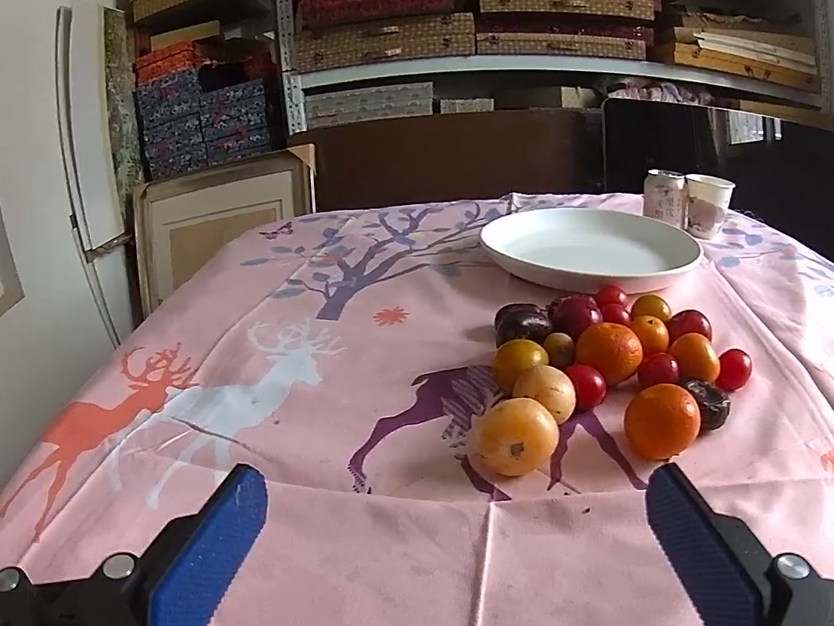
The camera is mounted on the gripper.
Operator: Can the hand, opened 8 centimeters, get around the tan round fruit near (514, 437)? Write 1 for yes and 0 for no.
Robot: 1
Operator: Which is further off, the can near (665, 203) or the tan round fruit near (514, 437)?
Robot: The can is the farther one.
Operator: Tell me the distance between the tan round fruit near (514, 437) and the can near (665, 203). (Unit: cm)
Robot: roughly 49.7 centimeters
